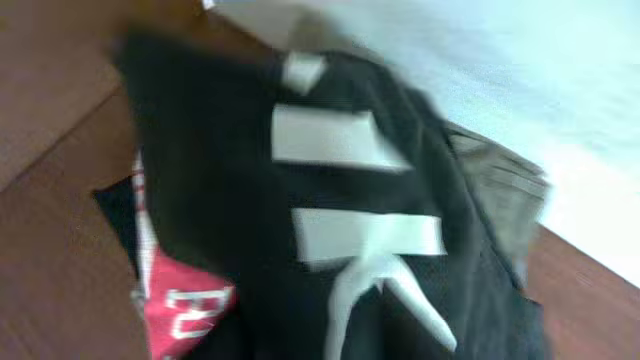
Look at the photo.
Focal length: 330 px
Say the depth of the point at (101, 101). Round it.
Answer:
Roughly 0.35 meters from the viewpoint.
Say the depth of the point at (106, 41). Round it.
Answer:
Roughly 0.34 meters from the viewpoint.
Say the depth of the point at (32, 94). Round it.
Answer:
Roughly 0.32 meters from the viewpoint.
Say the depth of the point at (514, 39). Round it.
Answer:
Roughly 0.21 meters from the viewpoint.
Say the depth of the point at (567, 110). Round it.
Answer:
Roughly 0.23 meters from the viewpoint.
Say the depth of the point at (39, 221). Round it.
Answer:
Roughly 0.31 meters from the viewpoint.
